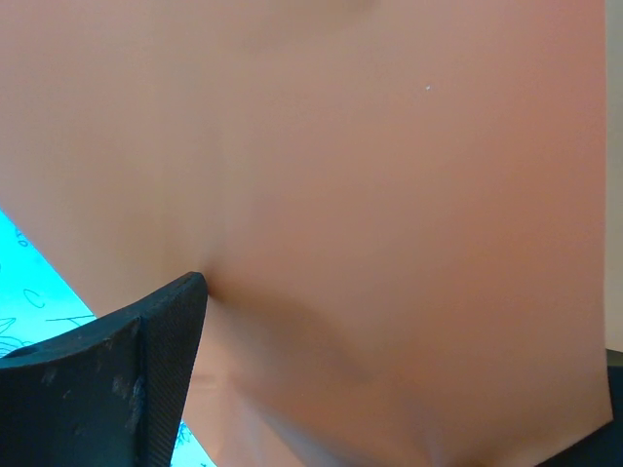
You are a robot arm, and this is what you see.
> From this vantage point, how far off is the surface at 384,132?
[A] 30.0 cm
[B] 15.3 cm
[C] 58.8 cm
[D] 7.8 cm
[B]
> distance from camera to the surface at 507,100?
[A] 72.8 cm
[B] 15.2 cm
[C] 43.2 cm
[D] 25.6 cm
[B]
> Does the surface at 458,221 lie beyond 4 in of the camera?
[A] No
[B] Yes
[B]
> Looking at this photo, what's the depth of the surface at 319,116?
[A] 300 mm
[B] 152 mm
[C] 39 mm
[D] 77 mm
[B]
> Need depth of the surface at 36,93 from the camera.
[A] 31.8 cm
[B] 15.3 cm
[B]
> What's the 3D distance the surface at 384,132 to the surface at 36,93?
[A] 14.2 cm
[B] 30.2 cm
[A]
